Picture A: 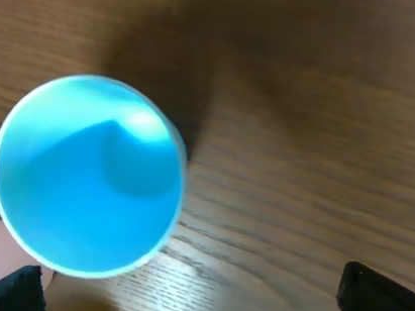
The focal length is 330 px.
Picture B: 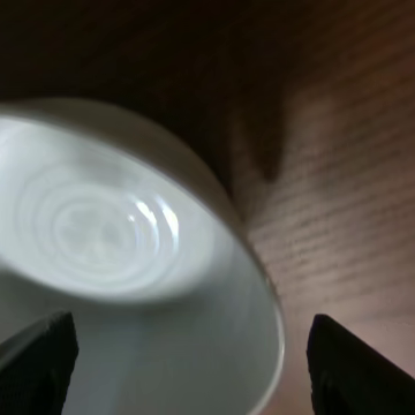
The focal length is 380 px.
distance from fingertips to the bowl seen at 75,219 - 6.1 cm
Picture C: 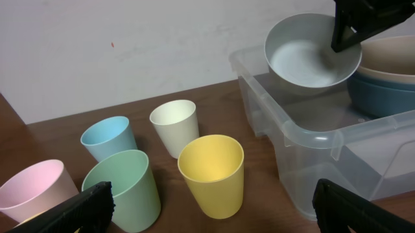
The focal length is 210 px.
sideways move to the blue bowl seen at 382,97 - right 25.4 cm
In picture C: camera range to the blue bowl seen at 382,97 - 30.4 cm
